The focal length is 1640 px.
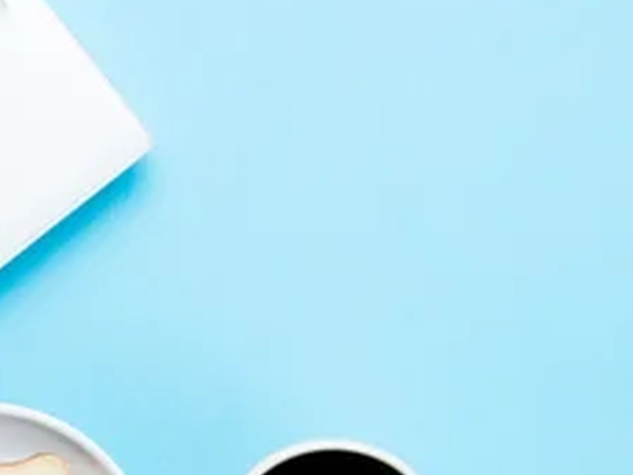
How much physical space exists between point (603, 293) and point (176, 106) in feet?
0.82

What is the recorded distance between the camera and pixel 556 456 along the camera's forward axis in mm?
871

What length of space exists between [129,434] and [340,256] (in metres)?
0.15

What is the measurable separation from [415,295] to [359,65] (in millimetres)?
127

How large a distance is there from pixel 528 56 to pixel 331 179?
126 millimetres

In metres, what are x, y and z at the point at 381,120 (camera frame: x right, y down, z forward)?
(0.03, -0.06, 0.88)

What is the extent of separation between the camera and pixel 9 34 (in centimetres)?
81

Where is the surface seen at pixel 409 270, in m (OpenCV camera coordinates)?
(0.05, 0.02, 0.87)

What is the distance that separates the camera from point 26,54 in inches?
32.0

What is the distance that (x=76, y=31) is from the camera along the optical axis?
2.90ft

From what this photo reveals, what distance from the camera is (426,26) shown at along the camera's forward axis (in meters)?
0.89

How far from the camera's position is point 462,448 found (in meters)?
0.87

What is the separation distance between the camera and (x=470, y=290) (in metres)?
0.88

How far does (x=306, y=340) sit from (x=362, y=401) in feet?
0.14

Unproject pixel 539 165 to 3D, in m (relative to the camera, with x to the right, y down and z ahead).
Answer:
(0.12, -0.04, 0.89)

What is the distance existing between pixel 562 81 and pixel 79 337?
0.29m

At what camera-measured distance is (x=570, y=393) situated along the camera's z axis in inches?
34.4

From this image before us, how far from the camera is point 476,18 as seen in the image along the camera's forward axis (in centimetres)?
89
